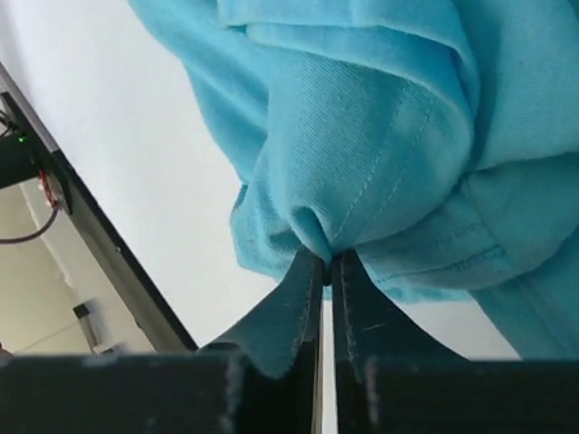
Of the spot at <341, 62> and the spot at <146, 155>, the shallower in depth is the spot at <341, 62>.
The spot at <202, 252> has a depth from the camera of 336 millimetres.
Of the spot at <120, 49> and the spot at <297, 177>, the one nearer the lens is the spot at <297, 177>.
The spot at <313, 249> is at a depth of 129 millimetres.
